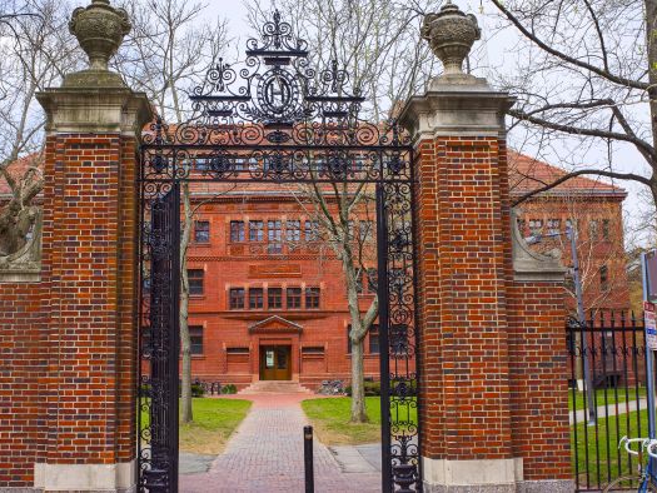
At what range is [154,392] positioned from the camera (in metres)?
8.37

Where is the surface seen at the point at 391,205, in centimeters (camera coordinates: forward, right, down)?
(923, 74, -48)

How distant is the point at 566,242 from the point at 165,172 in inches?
1181

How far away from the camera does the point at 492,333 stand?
26.5 feet

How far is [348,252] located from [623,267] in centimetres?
1836

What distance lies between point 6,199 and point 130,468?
76.2 ft

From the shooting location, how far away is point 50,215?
318 inches

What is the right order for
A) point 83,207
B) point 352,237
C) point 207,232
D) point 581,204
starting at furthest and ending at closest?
1. point 207,232
2. point 581,204
3. point 352,237
4. point 83,207

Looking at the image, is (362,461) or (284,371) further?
(284,371)

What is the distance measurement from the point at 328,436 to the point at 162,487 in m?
12.1

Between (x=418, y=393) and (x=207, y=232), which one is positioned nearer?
(x=418, y=393)

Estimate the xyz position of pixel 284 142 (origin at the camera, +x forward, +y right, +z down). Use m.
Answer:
(8.70, -0.49, -1.17)

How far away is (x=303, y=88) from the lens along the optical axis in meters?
8.68

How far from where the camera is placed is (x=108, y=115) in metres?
8.03

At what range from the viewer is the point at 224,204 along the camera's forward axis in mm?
42420

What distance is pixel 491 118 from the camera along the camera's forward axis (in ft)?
27.9

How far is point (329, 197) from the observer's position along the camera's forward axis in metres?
29.6

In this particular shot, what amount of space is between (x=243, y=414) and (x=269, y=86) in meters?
20.9

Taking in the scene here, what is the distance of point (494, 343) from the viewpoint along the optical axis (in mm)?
8078

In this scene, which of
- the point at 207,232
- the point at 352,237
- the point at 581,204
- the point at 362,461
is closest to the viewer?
the point at 362,461

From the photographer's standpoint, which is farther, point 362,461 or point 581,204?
point 581,204

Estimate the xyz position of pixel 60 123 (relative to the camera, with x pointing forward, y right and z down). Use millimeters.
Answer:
(7985, -2802, -1291)

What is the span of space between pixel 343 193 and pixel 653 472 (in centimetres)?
1372
